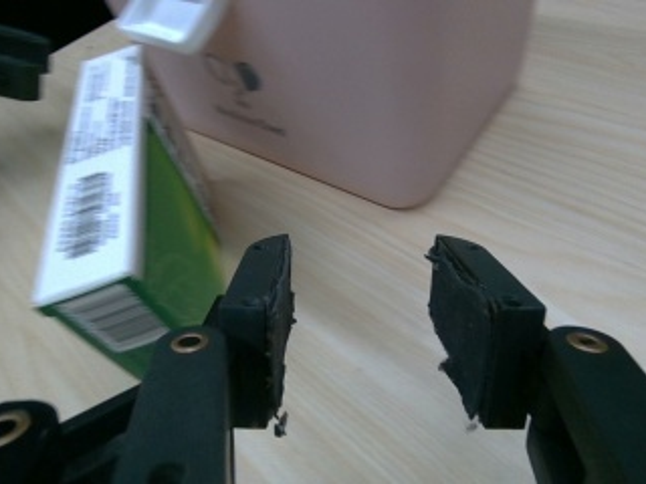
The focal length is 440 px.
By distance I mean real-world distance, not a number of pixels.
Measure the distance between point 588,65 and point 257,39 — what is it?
223 mm

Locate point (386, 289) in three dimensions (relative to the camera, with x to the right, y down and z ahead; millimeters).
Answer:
(30, 22, 206)

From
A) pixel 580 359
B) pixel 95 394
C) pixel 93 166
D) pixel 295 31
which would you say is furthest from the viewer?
pixel 95 394

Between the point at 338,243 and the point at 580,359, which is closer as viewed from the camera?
the point at 580,359

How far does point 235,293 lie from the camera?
0.078 meters

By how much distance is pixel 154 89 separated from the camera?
20.3 cm

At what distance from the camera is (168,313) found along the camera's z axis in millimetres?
138

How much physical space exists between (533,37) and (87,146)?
0.304m

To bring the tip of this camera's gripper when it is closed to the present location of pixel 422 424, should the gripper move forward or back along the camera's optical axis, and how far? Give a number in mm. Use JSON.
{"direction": "forward", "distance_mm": 55}

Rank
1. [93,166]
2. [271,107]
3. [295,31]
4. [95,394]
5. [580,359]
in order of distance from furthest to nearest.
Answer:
[271,107] > [95,394] > [295,31] > [93,166] > [580,359]

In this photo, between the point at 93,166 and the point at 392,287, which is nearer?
the point at 93,166

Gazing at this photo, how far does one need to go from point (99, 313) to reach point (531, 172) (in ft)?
0.710

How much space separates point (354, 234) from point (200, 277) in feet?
0.274

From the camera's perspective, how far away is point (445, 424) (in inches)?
6.54

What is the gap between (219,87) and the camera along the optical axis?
0.241 m

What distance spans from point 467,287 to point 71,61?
474 millimetres

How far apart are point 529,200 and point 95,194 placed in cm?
19.8

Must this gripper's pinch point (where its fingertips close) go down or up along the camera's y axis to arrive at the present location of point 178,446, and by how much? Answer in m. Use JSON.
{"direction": "down", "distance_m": 0.017}

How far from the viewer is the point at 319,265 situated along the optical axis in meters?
0.222

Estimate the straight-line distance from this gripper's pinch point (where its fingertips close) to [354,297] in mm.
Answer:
97

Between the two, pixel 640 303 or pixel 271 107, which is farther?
pixel 271 107

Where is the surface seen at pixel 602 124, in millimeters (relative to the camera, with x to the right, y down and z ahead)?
(160, -68, 249)

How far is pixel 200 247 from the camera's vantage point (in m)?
0.199

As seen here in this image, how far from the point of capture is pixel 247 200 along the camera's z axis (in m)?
0.259

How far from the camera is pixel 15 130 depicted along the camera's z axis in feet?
1.183

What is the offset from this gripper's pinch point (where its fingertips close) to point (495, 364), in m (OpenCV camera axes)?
(0.020, 0.014, -0.039)

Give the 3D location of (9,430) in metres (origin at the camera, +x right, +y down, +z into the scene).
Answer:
(-0.040, 0.024, 0.056)
